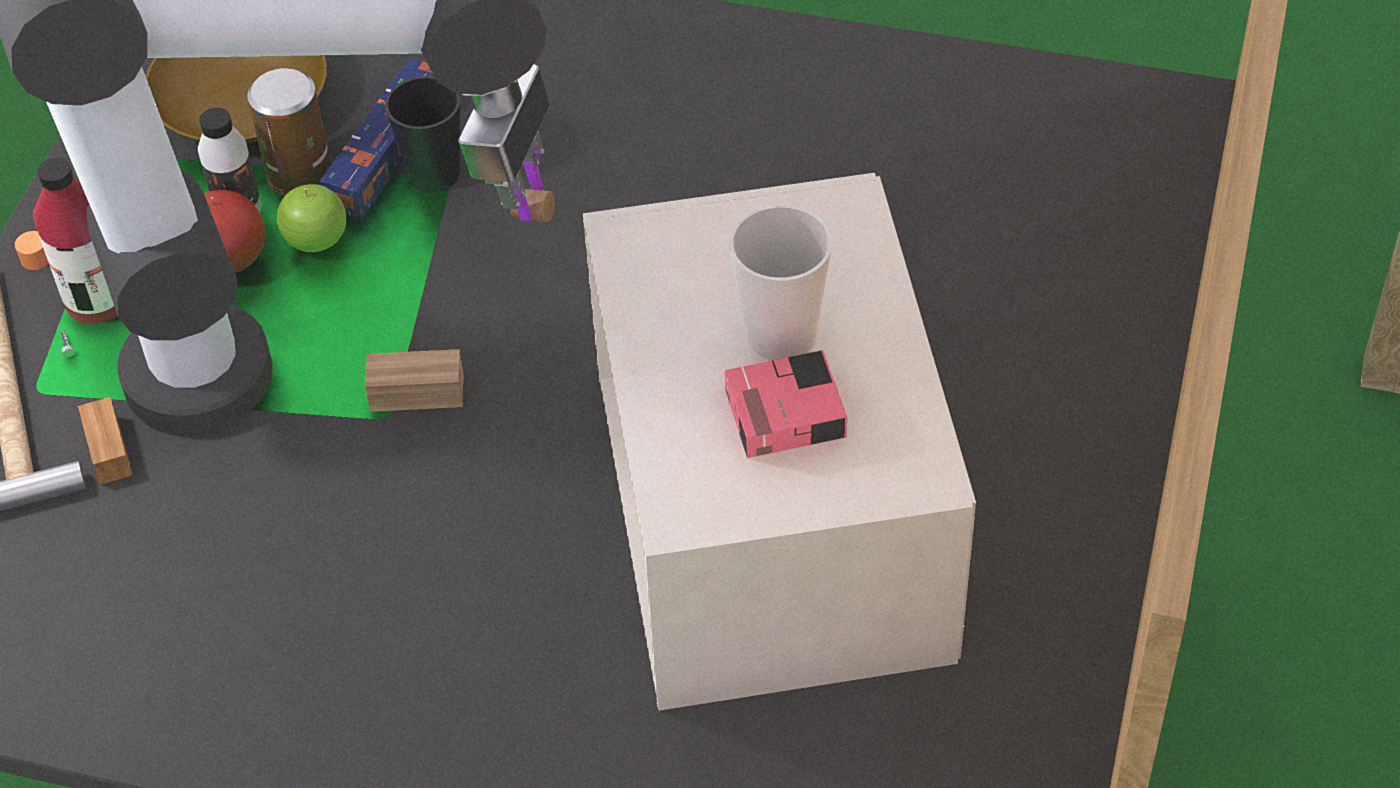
<question>Please verify whether the lens is less than 1 m from pixel (155, 64).</question>
<answer>No.</answer>
<question>What distance is pixel (931, 341) from the camera at?</question>
<answer>Approximately 2.29 m.</answer>
<question>Say the depth of the bottle at (71, 244).</question>
<answer>Approximately 2.25 m.</answer>
